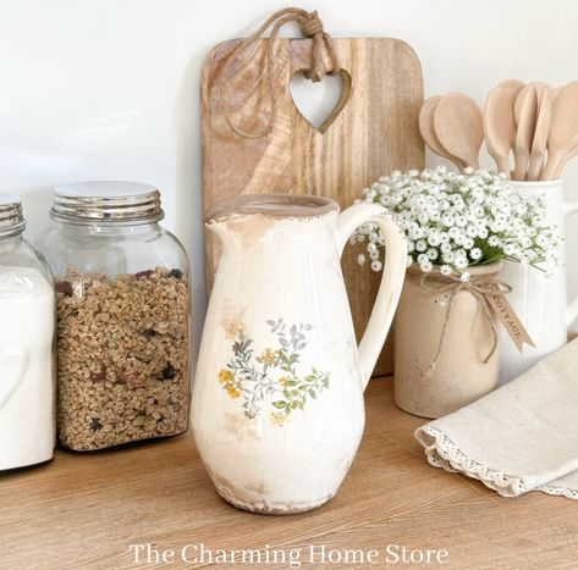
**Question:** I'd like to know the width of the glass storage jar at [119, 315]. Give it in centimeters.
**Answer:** The glass storage jar at [119, 315]: about 11cm.

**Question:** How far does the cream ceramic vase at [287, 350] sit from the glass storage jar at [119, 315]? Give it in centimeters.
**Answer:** About 17cm, straight-line.

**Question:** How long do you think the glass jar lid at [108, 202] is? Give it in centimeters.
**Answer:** I'd guess 9cm.

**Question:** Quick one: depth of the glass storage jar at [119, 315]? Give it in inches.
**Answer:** Roughly 51in.

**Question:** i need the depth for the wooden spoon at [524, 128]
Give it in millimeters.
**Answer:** About 1426mm.

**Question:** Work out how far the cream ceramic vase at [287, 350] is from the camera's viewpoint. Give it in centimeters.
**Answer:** 118cm or so.

